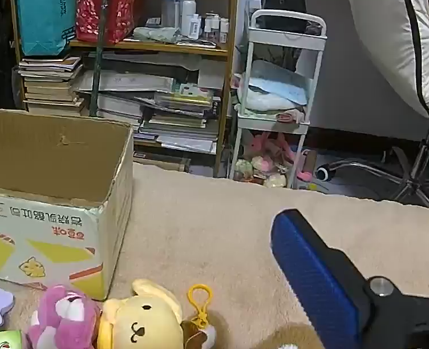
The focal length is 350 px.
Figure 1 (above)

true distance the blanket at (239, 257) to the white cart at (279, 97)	616 mm
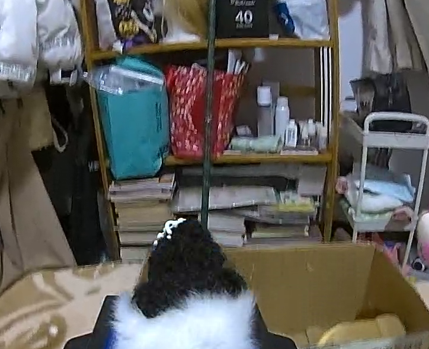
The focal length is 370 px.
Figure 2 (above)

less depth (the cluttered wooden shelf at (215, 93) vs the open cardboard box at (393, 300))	the open cardboard box
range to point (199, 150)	1014 mm
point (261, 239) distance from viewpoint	1132 mm
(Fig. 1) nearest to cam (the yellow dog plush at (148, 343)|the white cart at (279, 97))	the yellow dog plush
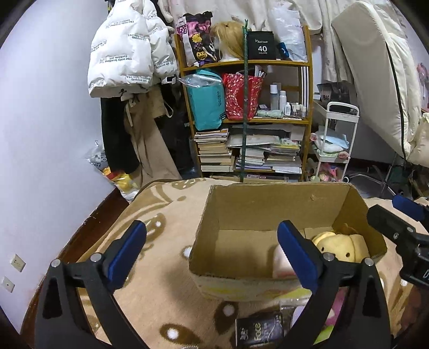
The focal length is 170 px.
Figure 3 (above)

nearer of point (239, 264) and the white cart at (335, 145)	point (239, 264)
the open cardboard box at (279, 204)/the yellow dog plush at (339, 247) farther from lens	the open cardboard box
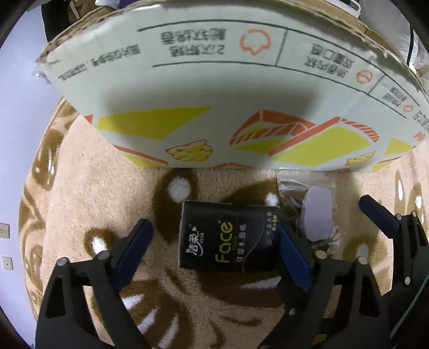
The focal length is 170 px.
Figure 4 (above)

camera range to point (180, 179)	121 mm
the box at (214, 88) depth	47 mm
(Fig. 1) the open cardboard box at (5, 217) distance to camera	233 mm
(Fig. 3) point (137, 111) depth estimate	777 mm
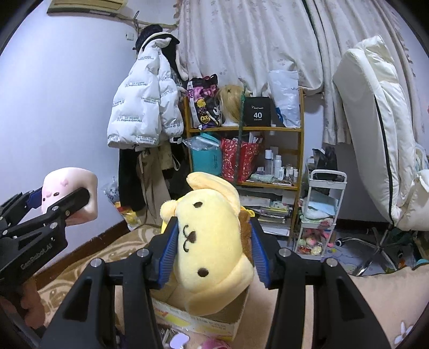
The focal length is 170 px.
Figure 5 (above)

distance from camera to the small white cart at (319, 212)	702 mm
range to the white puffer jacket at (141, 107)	729 mm
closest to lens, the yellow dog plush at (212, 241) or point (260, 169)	the yellow dog plush at (212, 241)
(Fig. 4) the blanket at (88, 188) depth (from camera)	124 mm
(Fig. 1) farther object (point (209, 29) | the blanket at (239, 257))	point (209, 29)
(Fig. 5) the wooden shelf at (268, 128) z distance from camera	822 mm
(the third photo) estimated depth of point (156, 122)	945 mm
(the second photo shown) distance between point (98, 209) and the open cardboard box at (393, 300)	959 mm
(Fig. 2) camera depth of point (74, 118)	1134 mm
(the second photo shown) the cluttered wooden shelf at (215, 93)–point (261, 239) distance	474 mm
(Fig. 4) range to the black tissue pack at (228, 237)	93 mm
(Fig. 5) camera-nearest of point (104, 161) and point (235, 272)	point (235, 272)
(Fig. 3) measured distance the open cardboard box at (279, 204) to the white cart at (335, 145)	685 mm
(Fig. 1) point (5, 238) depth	246 mm
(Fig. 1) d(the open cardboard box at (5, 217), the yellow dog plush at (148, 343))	143 mm
